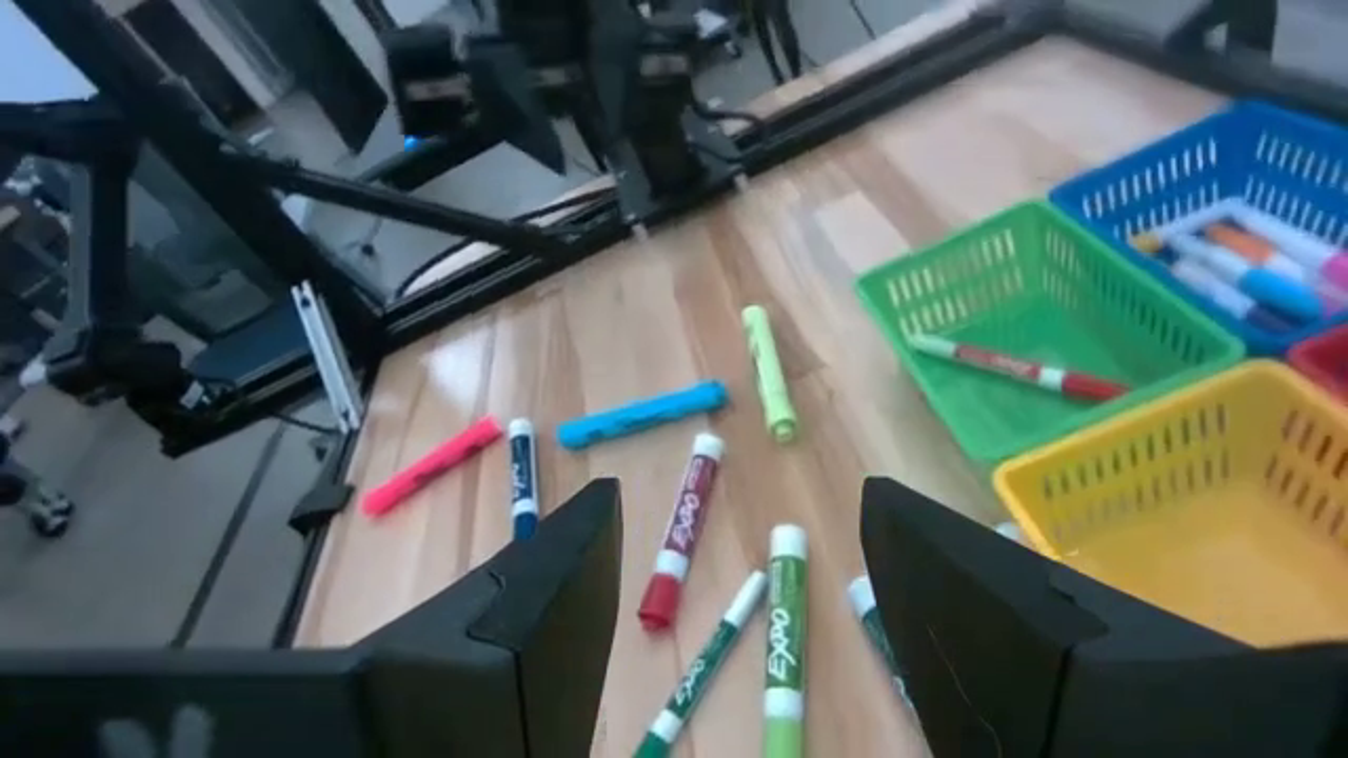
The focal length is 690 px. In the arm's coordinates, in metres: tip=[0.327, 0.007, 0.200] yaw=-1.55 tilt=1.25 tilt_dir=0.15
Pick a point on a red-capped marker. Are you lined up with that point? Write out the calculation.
Red-capped marker: at (658, 609)
Where the gripper would land, going straight down: below the image
Error right in the image ≈ -0.100 m
Error up in the image ≈ 0.117 m
Image right, in the arm's axes = (cos(yaw), sin(yaw)) = (cos(-1.55), sin(-1.55)) = (0.021, -1.000)
Image up, in the arm's axes = (-sin(yaw), cos(yaw)) = (1.000, 0.021)
Move = error right × image right + error up × image up = -0.100 × (0.021, -1.000) + 0.117 × (1.000, 0.021) = (0.115, 0.102) m
New position = tip + move = (0.327, 0.007) + (0.115, 0.102) = (0.442, 0.109) m
Distance to move = √(0.115² + 0.102²) = 0.154 m
Lined up (within 0.02 m)? 0.154 ≥ 0.02, so no
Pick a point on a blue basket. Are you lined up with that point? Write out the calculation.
Blue basket: at (1260, 154)
Where the gripper would land, going straight down: below the image
Error right in the image ≈ 0.257 m
Error up in the image ≈ 0.279 m
Image right, in the arm's axes = (cos(yaw), sin(yaw)) = (cos(-1.55), sin(-1.55)) = (0.021, -1.000)
Image up, in the arm's axes = (-sin(yaw), cos(yaw)) = (1.000, 0.021)
Move = error right × image right + error up × image up = 0.257 × (0.021, -1.000) + 0.279 × (1.000, 0.021) = (0.284, -0.251) m
New position = tip + move = (0.327, 0.007) + (0.284, -0.251) = (0.611, -0.244) m
Distance to move = √(0.284² + (-0.251)²) = 0.379 m
Lined up (within 0.02 m)? 0.379 ≥ 0.02, so no
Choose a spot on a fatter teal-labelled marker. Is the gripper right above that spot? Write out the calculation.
Fatter teal-labelled marker: at (681, 714)
Where the gripper would land, going straight down: below the image
Error right in the image ≈ -0.091 m
Error up in the image ≈ 0.067 m
Image right, in the arm's axes = (cos(yaw), sin(yaw)) = (cos(-1.55), sin(-1.55)) = (0.021, -1.000)
Image up, in the arm's axes = (-sin(yaw), cos(yaw)) = (1.000, 0.021)
Move = error right × image right + error up × image up = -0.091 × (0.021, -1.000) + 0.067 × (1.000, 0.021) = (0.065, 0.092) m
New position = tip + move = (0.327, 0.007) + (0.065, 0.092) = (0.392, 0.099) m
Distance to move = √(0.065² + 0.092²) = 0.113 m
Lined up (within 0.02 m)? 0.113 ≥ 0.02, so no
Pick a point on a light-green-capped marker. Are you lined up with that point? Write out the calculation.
Light-green-capped marker: at (780, 413)
Where the gripper would land, going straight down: below the image
Error right in the image ≈ -0.021 m
Error up in the image ≈ 0.221 m
Image right, in the arm's axes = (cos(yaw), sin(yaw)) = (cos(-1.55), sin(-1.55)) = (0.021, -1.000)
Image up, in the arm's axes = (-sin(yaw), cos(yaw)) = (1.000, 0.021)
Move = error right × image right + error up × image up = -0.021 × (0.021, -1.000) + 0.221 × (1.000, 0.021) = (0.221, 0.026) m
New position = tip + move = (0.327, 0.007) + (0.221, 0.026) = (0.548, 0.033) m
Distance to move = √(0.221² + 0.026²) = 0.223 m
Lined up (within 0.02 m)? 0.223 ≥ 0.02, so no
